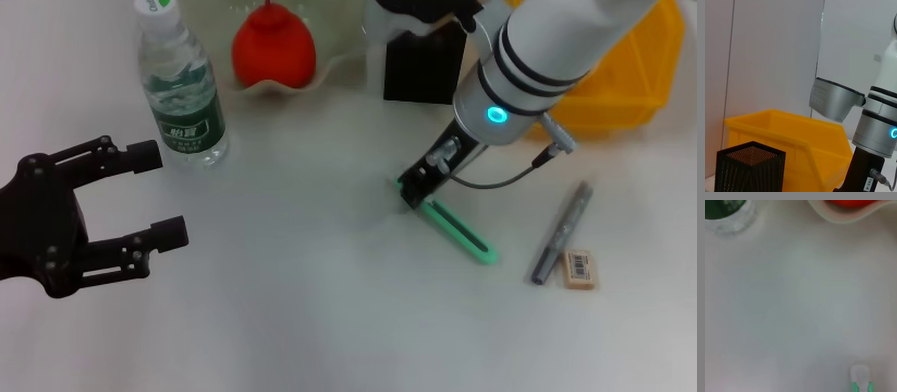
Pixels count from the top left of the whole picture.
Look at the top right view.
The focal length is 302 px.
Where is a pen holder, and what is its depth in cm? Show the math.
Position in the image: (749, 168)
Edge pixels: (716, 166), (784, 166)
Apparent span = 784 - 716 = 68 px
True span ≈ 9.6 cm
Depth = focal length · true span / apparent span = 302 · 9.6 / 68 = 42.6 cm
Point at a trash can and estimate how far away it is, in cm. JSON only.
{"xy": [789, 138], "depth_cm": 51.1}
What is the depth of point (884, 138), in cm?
38.3
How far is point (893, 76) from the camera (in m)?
0.397
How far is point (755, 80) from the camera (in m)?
0.681
